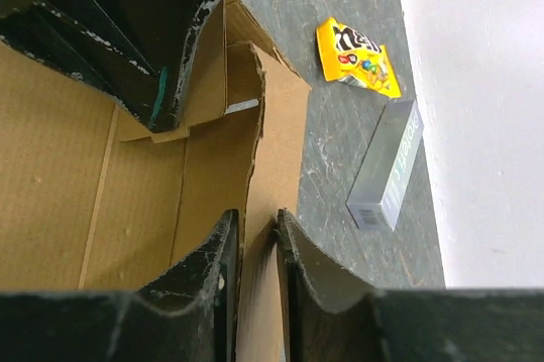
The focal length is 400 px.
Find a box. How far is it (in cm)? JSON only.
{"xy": [377, 193], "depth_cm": 39.1}
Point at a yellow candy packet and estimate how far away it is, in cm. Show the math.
Pixel: (352, 61)
Opposite edges: (347, 83), (370, 41)
Span in pixels = sqrt((370 - 347)^2 + (83 - 41)^2) = 48 px
Real span: about 4.7 cm
Distance from the camera = focal length * real span / span in pixels = 400 * 4.7 / 48 = 39.2 cm
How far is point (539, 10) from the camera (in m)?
0.492
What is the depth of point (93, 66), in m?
0.141
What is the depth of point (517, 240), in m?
0.611
